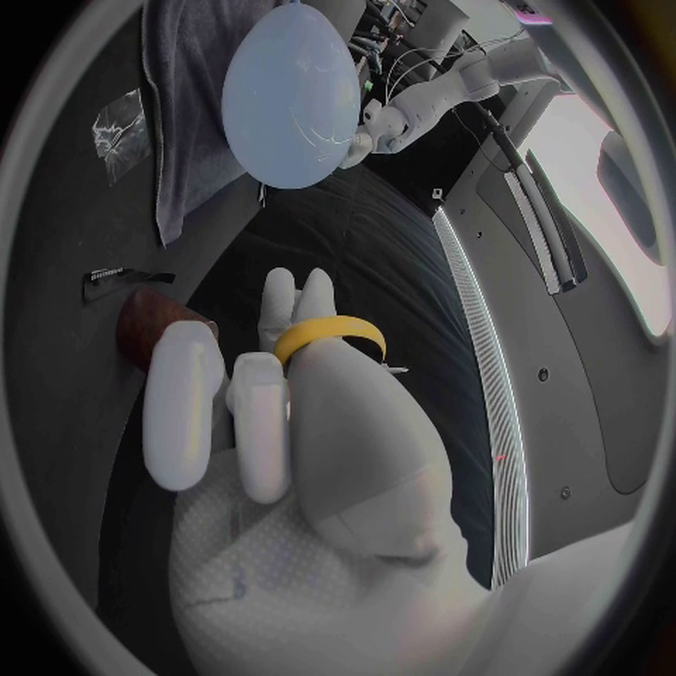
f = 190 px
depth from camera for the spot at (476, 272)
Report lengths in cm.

152.5 centimetres

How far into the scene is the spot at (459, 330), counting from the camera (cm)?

141.9 centimetres

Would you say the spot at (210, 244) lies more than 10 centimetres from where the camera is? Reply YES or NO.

YES

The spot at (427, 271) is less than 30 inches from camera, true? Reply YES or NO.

NO

